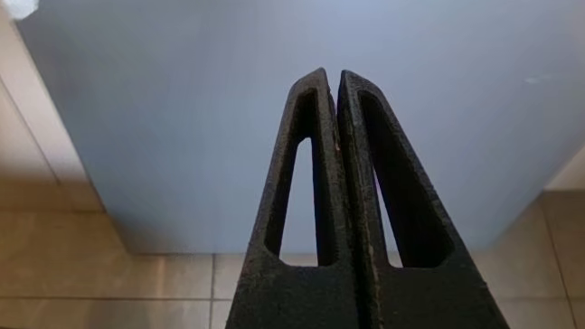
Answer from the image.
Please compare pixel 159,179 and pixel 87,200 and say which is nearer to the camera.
That's pixel 159,179.
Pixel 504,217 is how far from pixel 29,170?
It comes to 72.8 cm.
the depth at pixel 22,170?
Roughly 90.6 cm.
